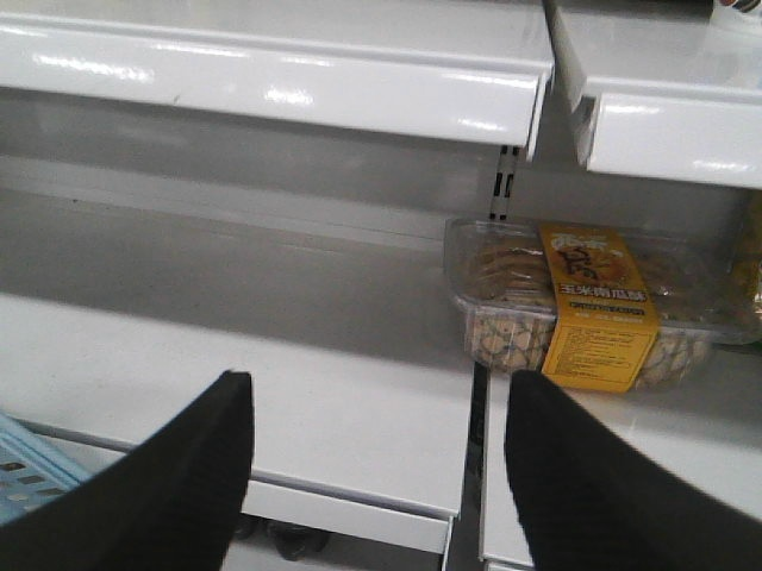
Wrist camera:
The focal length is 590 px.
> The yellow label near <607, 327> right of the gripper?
yep
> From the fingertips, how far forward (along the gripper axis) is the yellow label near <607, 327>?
0.299 m along the approach axis.
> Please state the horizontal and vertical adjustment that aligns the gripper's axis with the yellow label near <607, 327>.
Move 0.174 m right and 0.134 m down.
